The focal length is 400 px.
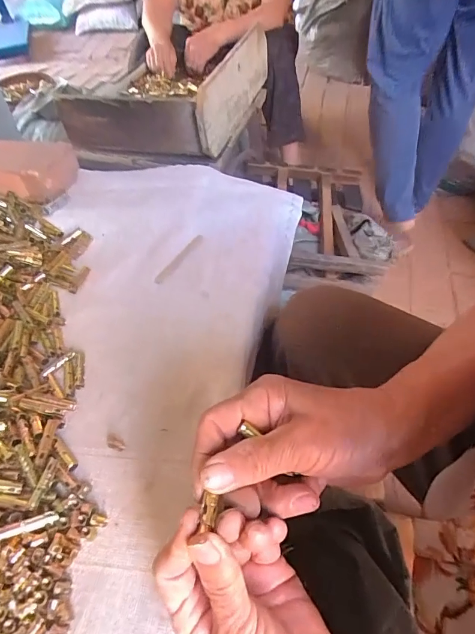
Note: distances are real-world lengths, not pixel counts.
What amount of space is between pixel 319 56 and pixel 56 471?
223.6 cm

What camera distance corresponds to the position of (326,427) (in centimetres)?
22.6

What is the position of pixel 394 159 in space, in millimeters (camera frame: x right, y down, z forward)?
(464, -465, 1187)

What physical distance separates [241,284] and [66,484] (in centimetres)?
25.9

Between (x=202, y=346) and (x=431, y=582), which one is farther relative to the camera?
(x=202, y=346)

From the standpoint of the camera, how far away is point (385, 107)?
3.493 feet

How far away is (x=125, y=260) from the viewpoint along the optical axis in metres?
0.506

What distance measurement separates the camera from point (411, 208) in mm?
1317

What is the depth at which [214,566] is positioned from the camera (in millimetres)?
209

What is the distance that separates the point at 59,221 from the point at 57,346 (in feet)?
0.714

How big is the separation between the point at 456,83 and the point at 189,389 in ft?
4.012

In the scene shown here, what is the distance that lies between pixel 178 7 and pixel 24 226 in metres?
1.168

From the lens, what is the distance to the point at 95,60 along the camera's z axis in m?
2.215

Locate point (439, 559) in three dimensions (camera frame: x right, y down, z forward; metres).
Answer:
(0.150, 0.179, 0.297)

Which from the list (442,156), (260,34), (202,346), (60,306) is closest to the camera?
(202,346)

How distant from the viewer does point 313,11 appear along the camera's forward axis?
1.936 metres

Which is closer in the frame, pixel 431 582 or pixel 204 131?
pixel 431 582

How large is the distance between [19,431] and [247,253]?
0.305m

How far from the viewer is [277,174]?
103.0cm

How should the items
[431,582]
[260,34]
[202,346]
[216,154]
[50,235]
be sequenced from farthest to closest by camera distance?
1. [260,34]
2. [216,154]
3. [50,235]
4. [202,346]
5. [431,582]

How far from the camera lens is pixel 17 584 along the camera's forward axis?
28.1 centimetres

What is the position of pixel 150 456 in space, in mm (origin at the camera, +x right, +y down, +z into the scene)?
(-73, 118, 340)

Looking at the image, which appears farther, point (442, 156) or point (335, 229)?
point (442, 156)
